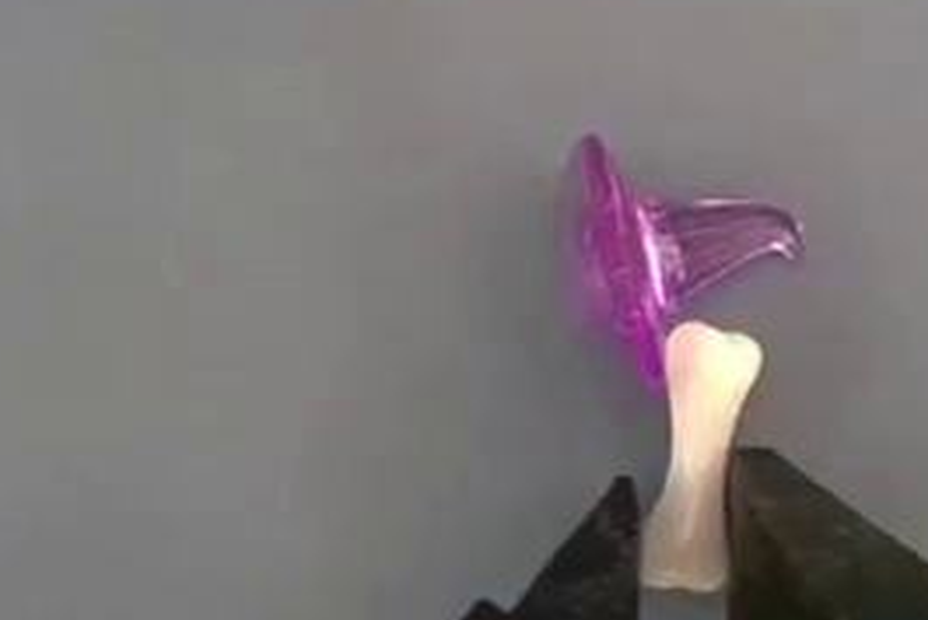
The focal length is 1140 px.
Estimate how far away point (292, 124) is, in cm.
11.0
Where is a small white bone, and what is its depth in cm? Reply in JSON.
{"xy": [698, 450], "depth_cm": 10.6}
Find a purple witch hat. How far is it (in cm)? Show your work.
Pixel: (653, 253)
Edges: (582, 142), (709, 287)
Size in the image = sqrt((709 - 582)^2 + (287 - 142)^2) = 193 px
Actual size: about 1.8 cm
Depth = focal length * actual size / size in the image = 1140 * 1.8 / 193 = 10.6 cm
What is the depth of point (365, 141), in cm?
11.0
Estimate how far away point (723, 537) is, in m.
0.10
